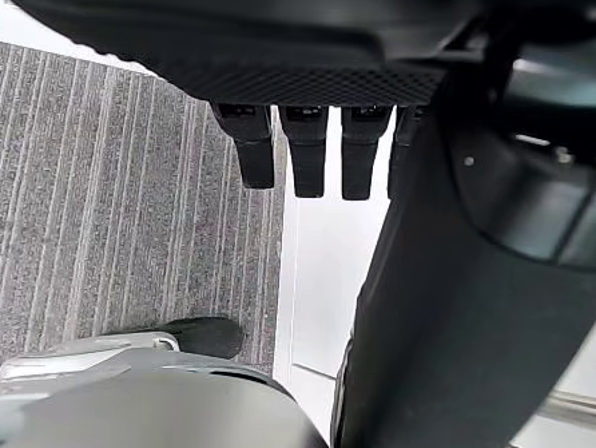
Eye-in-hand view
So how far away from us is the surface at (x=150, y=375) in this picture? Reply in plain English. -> That's 8.8cm.
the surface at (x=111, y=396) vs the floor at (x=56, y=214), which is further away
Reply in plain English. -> It would be the floor at (x=56, y=214).
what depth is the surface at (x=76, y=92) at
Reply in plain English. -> About 61.6cm from the camera.
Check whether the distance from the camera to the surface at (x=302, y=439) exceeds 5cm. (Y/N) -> Y
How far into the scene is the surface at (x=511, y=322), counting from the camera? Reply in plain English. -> Somewhere near 4.8cm.
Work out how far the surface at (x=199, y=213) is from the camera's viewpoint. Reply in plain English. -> Approximately 63.2cm.
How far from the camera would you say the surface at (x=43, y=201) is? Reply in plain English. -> About 58.3cm.
